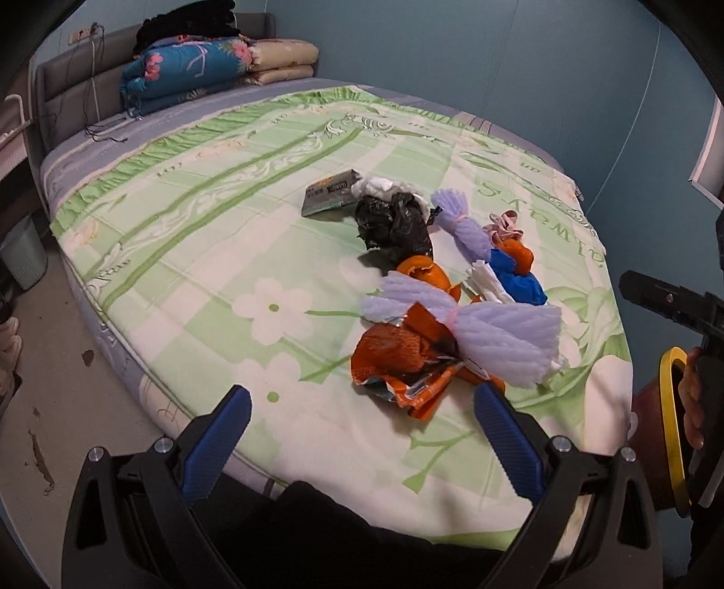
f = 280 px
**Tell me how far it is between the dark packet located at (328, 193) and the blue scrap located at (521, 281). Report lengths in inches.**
9.7

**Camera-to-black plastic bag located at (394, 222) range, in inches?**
9.8

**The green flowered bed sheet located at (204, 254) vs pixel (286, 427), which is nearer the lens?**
pixel (286, 427)

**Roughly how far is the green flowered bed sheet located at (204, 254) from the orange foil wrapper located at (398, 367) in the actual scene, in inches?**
9.0

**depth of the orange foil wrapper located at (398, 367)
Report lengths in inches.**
7.1

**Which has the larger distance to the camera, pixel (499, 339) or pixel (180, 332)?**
pixel (180, 332)

